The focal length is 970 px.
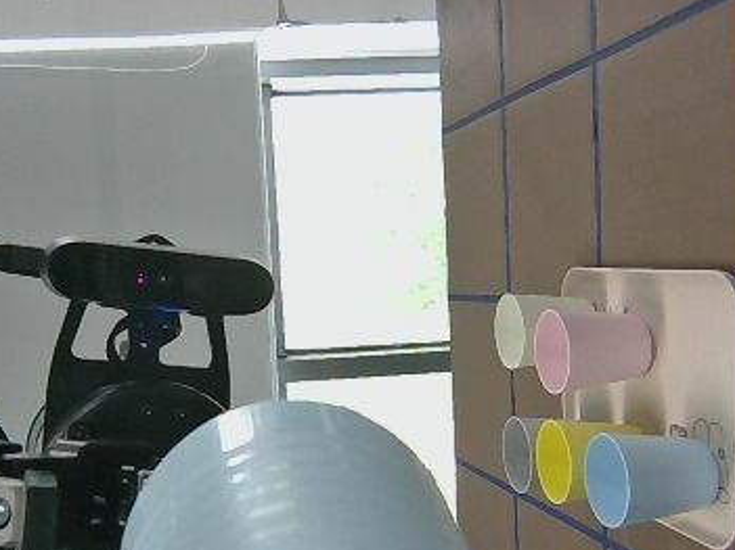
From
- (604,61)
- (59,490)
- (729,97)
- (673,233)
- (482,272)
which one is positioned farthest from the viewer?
(482,272)

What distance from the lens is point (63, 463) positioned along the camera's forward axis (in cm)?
26.9

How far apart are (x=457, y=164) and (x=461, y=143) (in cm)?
3.6

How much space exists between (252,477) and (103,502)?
0.453 feet

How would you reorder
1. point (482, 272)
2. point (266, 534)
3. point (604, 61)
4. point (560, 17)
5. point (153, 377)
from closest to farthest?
point (266, 534)
point (153, 377)
point (604, 61)
point (560, 17)
point (482, 272)

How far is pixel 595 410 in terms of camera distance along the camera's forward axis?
999 millimetres

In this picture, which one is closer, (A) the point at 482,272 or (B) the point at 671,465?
(B) the point at 671,465

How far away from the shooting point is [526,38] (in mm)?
1144

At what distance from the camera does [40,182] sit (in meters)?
2.48

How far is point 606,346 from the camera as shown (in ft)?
2.86

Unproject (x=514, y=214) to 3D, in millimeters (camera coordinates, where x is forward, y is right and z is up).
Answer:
(1199, 174, 72)

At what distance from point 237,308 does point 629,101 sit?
0.65 metres

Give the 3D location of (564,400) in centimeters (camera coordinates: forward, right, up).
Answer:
(107.0, 21.2, -13.7)

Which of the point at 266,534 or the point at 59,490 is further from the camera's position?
the point at 59,490

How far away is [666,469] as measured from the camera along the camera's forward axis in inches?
30.53

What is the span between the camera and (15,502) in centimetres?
24.9

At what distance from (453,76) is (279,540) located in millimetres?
1308

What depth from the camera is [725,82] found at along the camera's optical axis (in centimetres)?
77.9

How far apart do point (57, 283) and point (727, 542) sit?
0.62 meters

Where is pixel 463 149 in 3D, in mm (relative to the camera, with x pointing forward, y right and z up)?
(1372, 130, 171)

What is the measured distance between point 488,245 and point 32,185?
158.9 cm

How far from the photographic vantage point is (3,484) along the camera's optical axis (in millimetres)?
247

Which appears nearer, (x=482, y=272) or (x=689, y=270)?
(x=689, y=270)
